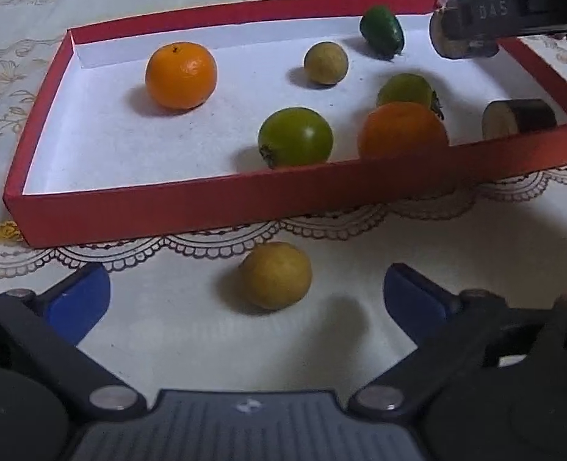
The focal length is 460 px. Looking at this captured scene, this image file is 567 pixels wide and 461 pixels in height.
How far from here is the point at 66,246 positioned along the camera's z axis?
0.20m

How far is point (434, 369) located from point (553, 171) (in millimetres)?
219

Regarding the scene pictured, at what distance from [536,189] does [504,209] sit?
0.03 m

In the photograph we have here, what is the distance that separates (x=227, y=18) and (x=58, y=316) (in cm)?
27.8

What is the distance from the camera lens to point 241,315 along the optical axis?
0.581ft

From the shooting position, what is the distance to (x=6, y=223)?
203mm

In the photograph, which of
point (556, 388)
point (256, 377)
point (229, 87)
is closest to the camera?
point (556, 388)

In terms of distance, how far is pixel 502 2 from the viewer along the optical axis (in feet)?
0.49

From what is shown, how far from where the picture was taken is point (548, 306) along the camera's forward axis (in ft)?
0.58

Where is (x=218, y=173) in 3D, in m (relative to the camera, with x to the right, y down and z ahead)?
(-0.034, -0.029, 0.231)

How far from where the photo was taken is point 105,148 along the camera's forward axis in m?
0.24

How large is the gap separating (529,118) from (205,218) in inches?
6.91

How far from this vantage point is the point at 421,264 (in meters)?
0.20

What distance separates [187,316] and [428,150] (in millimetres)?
125

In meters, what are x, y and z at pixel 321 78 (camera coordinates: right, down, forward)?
(0.026, -0.097, 0.281)

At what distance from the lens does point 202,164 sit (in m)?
0.23

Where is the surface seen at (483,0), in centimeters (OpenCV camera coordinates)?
(8.8, -9.4, 16.4)

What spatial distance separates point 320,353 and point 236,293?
0.140 feet

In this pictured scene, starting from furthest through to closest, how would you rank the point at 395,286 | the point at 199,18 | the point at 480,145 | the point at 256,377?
the point at 199,18 > the point at 480,145 > the point at 256,377 > the point at 395,286

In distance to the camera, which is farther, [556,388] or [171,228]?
[171,228]

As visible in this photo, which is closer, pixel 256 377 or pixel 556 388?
pixel 556 388

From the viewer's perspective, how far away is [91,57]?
1.002ft

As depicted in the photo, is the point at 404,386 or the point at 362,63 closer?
the point at 404,386
